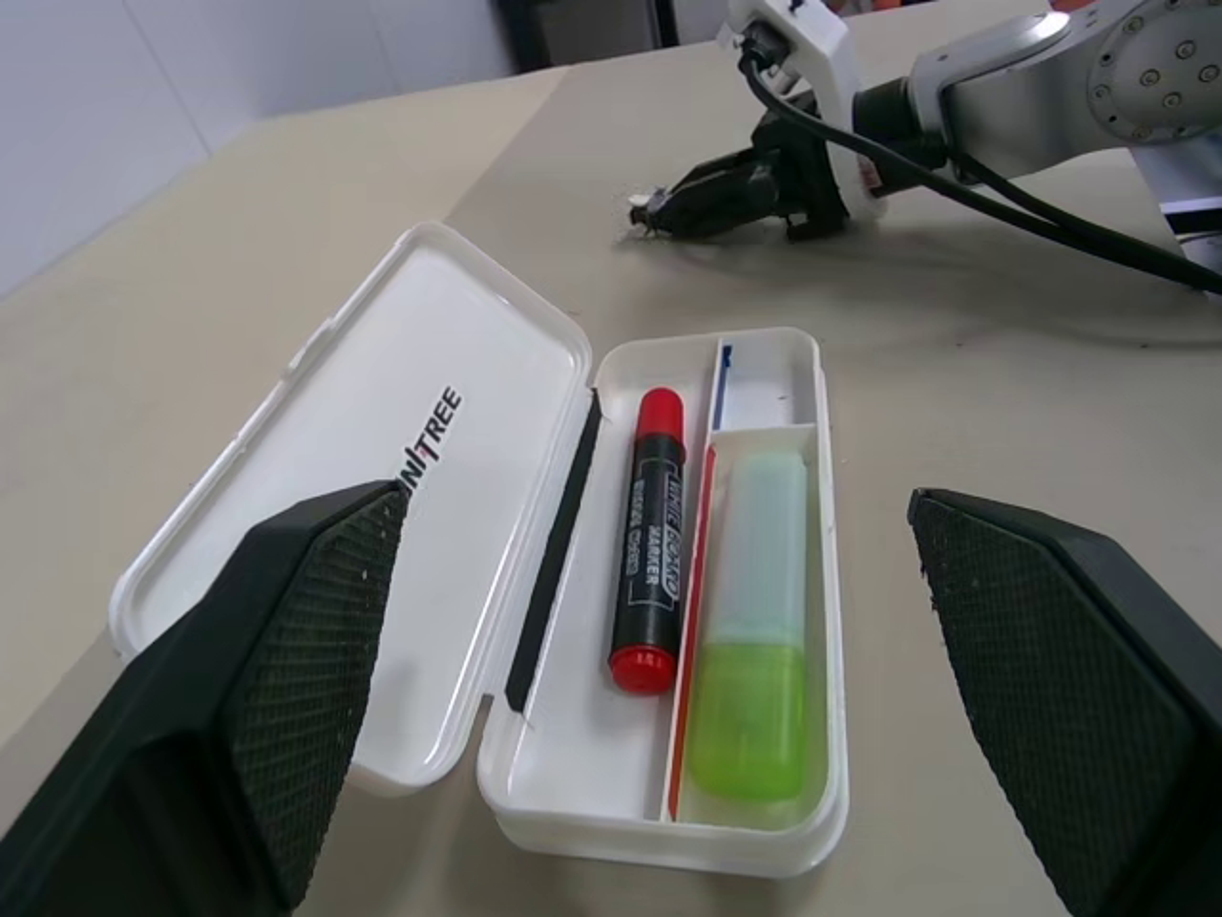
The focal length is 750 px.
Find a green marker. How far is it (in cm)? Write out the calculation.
Location: (749, 705)
Opposite edges: (703, 627), (804, 627)
Size in pixels = 804 - 703 = 101 px
Physical size ≈ 2.8 cm
Depth = focal length · physical size / size in pixels = 750 · 2.8 / 101 = 20.8 cm
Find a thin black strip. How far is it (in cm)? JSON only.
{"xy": [524, 667], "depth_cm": 22.4}
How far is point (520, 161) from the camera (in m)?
0.580
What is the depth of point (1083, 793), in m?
0.067
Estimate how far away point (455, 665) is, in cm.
21.6
